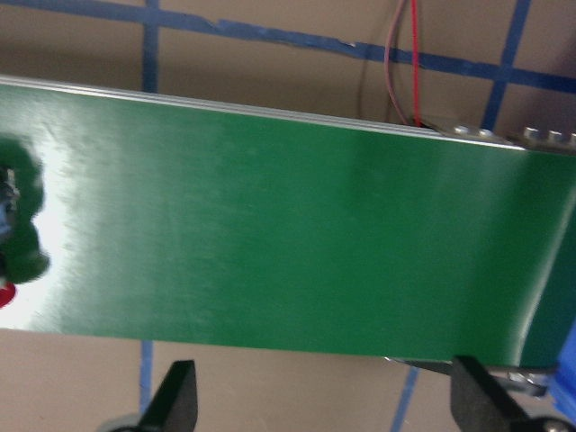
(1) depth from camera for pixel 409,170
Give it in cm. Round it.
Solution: 24cm
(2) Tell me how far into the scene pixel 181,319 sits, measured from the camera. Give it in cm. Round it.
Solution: 26cm
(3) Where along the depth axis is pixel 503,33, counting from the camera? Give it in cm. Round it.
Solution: 28cm
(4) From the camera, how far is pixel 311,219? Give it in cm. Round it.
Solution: 25cm
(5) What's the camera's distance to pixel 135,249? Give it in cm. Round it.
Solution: 25cm
